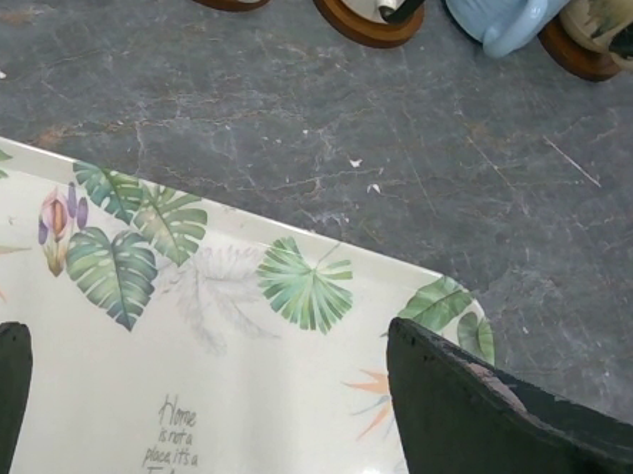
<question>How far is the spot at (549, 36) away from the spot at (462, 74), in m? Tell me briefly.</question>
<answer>roughly 0.126 m</answer>
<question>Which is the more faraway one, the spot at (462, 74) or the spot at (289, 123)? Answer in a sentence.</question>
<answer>The farther one is the spot at (462, 74).</answer>
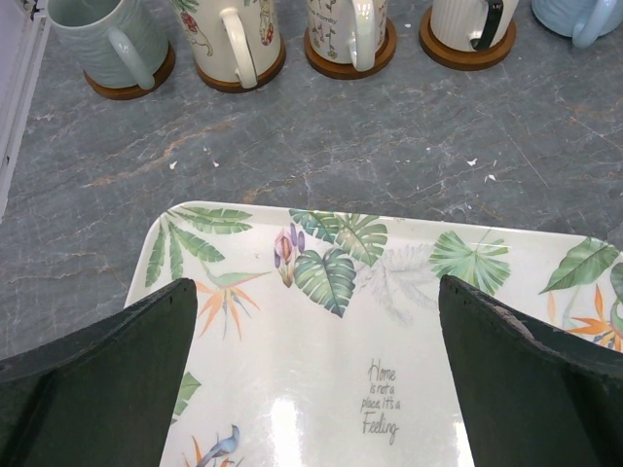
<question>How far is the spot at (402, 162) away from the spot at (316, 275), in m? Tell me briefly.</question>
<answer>roughly 0.150 m</answer>
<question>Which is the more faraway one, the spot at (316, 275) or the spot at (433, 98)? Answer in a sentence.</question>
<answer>The farther one is the spot at (433, 98).</answer>
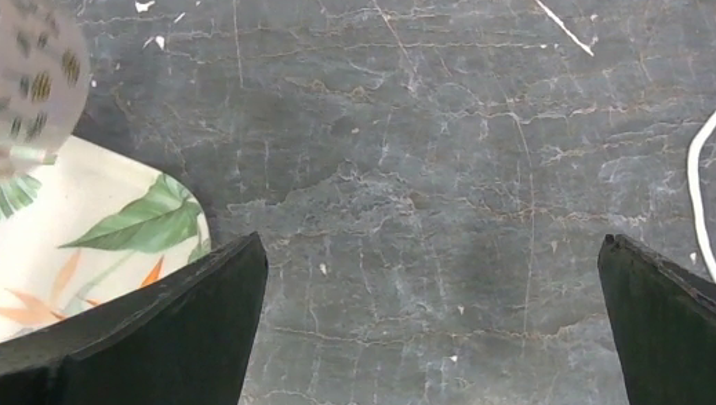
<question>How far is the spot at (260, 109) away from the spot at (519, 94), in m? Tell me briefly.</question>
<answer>roughly 0.141 m</answer>
